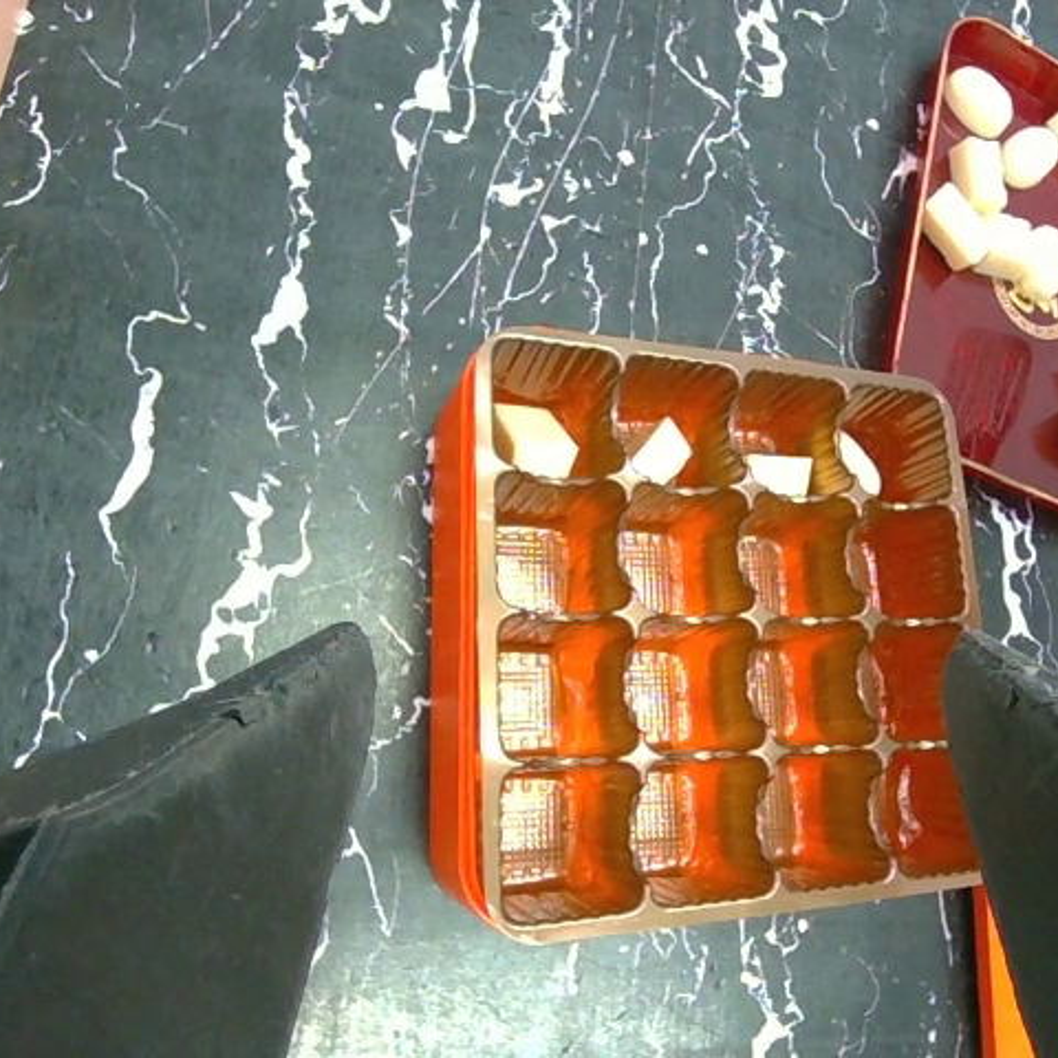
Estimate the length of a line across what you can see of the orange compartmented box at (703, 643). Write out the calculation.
Real size ≈ 17.8 cm
Endpoints: (702, 919), (706, 350)
Size in pixels = √((706 − 702)² + (919 − 350)²) = 569 px
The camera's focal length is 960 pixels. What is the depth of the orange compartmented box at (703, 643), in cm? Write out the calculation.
Depth = focal length × real size / size in pixels = 960 × 17.8 / 569 = 30.0 cm
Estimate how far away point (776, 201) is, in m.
0.422
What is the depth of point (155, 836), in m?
0.085
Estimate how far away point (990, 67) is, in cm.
48.6
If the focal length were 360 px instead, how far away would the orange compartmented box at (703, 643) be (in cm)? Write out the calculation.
Depth = focal length × real size / size in pixels = 360 × 17.8 / 569 = 11.3 cm
